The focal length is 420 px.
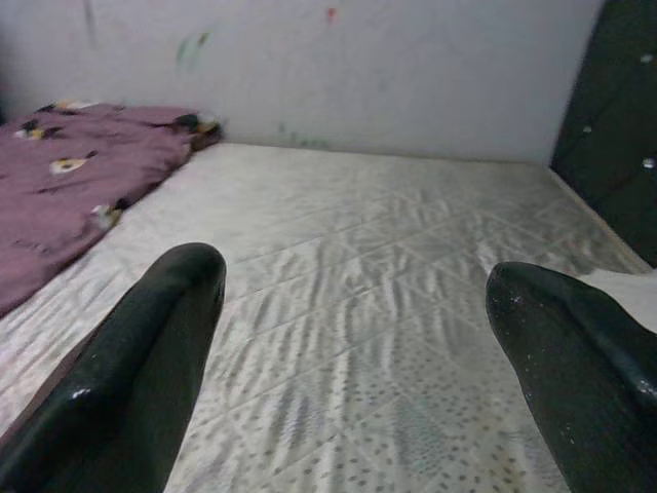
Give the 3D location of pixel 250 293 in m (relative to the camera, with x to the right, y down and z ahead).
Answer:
(-0.136, 0.079, 0.703)

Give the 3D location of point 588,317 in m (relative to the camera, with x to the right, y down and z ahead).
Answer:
(0.043, 0.012, 0.070)

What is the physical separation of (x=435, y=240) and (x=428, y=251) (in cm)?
4.9

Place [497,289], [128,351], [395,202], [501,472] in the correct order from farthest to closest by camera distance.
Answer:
[395,202], [501,472], [497,289], [128,351]

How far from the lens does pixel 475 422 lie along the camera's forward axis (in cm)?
50.9

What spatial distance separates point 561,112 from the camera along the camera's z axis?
1.197 metres

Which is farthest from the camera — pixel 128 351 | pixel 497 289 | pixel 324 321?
pixel 324 321

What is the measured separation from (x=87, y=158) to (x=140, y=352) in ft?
4.005

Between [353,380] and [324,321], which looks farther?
[324,321]

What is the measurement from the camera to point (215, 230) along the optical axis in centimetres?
87.4

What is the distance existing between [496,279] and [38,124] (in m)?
1.527

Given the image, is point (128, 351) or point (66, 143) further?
point (66, 143)

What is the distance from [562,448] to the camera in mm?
73

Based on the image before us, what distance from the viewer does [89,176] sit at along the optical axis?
1.004 meters

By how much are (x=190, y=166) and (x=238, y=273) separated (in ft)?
1.817

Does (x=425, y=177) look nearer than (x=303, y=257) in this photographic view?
No

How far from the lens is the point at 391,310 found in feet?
2.232

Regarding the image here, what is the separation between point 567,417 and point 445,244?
815 millimetres

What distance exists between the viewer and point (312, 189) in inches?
42.29

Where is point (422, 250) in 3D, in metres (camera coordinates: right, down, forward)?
(0.182, 0.008, 0.843)

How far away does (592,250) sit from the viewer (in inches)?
34.14

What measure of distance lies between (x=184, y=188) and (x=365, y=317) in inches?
24.73

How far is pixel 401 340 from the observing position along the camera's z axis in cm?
62.3
